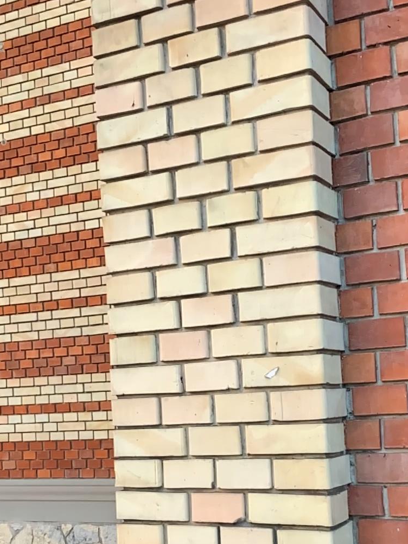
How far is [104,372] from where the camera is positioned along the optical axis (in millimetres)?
1935

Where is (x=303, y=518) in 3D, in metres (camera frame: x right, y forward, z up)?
(0.20, 1.69, -0.49)

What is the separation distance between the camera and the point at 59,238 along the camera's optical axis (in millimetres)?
2057

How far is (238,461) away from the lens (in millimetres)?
1750

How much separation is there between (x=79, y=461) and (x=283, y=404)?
0.53 meters

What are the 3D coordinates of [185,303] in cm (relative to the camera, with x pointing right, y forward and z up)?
(-4, 185, -7)

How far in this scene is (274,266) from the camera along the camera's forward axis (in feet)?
5.76

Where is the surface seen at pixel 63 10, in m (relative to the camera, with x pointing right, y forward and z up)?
(-0.33, 2.09, 0.61)

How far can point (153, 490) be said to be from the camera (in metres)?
1.84

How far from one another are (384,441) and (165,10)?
1.04m

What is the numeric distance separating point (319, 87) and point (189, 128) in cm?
29

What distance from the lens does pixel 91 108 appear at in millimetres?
2024

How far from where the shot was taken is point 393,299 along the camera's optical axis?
1.77 metres

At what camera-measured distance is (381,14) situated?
6.09 ft

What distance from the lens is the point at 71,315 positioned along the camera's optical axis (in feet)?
6.60
